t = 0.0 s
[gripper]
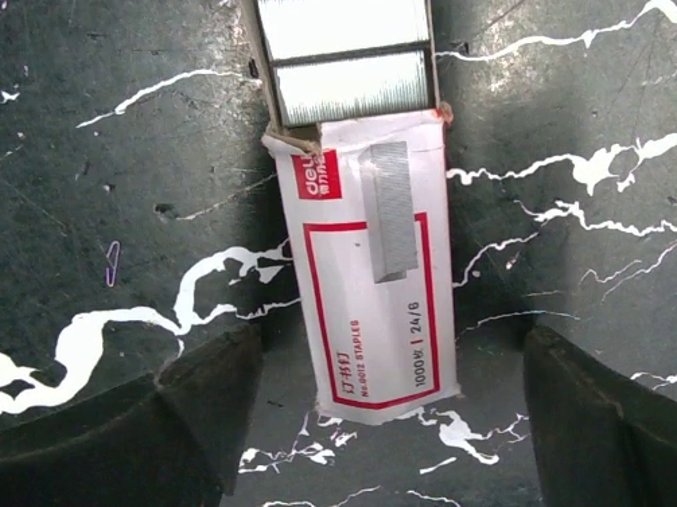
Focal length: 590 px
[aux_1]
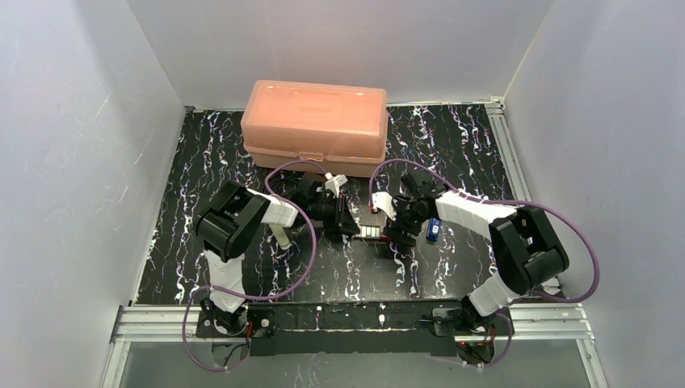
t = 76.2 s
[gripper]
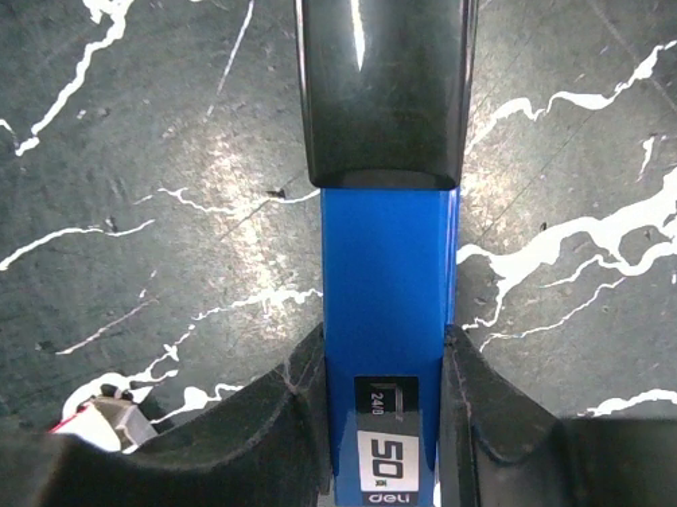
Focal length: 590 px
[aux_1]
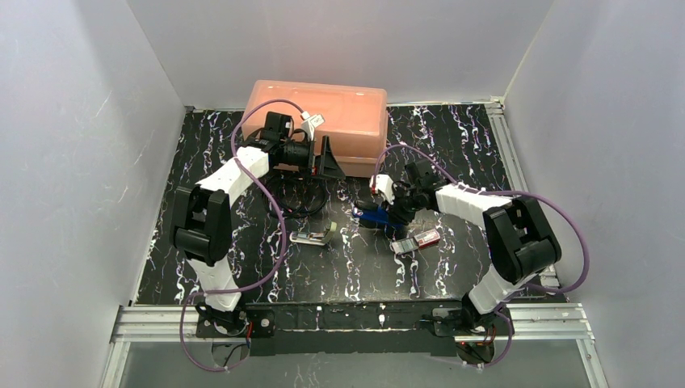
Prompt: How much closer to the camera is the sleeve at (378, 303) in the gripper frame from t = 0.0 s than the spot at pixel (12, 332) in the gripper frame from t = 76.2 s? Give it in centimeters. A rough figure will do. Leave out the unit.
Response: 5

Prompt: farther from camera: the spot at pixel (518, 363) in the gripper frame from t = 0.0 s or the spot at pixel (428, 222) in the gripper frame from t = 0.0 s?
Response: spot at pixel (518, 363) in the gripper frame from t = 0.0 s

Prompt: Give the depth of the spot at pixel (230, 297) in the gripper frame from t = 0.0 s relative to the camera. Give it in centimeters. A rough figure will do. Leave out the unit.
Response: 15

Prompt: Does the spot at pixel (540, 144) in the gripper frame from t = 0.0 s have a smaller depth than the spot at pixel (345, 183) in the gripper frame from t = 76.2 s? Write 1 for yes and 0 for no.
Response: 0

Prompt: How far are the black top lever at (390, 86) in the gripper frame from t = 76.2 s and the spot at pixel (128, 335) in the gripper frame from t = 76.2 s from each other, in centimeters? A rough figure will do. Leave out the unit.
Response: 12

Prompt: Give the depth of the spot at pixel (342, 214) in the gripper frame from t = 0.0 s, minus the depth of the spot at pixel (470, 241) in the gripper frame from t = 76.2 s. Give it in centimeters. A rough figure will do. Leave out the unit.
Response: -4

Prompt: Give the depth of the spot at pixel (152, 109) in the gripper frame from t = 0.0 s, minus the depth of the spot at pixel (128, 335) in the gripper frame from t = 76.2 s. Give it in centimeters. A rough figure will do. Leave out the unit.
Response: -3

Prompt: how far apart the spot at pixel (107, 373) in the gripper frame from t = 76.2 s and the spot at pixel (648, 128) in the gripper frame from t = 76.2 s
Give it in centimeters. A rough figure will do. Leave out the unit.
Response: 16

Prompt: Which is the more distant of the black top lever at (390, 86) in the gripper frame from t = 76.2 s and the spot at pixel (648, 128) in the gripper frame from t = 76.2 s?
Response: spot at pixel (648, 128) in the gripper frame from t = 76.2 s

